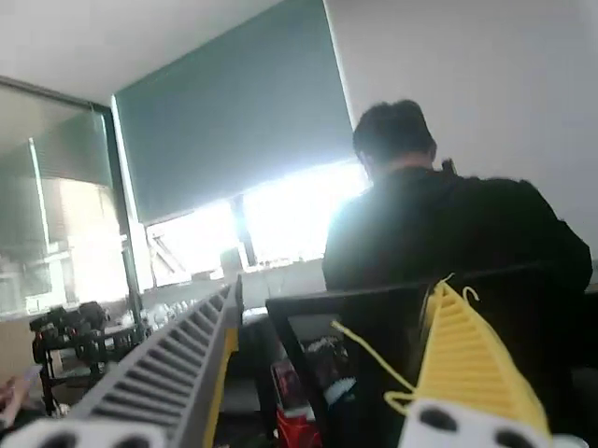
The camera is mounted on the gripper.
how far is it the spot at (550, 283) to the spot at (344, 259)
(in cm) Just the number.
34.9

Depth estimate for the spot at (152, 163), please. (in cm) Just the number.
257.0

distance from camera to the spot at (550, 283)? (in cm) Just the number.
59.2

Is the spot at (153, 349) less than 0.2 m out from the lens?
Yes.

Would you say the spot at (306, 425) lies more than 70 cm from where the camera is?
Yes.

